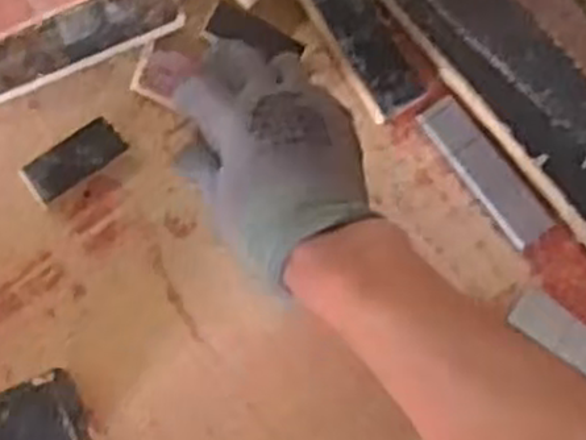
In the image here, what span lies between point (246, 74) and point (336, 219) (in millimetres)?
102

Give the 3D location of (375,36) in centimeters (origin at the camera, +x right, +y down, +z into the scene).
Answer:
(5.2, -12.0, 63.5)

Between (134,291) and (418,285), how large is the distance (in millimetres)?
193

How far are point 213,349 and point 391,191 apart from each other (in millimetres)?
154

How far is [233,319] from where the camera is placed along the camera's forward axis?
592 mm

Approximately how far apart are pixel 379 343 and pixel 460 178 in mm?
226

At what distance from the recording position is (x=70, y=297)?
22.28 inches

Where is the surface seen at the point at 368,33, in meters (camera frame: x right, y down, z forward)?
(0.046, -0.122, 0.632)

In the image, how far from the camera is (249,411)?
583mm

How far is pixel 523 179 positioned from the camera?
650 mm

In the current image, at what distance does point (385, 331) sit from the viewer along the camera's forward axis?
1.451 ft

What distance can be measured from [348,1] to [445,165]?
4.81 inches

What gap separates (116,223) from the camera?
0.582 metres

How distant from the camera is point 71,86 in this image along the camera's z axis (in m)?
0.587

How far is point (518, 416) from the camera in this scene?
1.276 feet

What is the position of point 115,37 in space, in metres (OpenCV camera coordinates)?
(-0.112, -0.116, 0.586)

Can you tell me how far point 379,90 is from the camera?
2.063ft
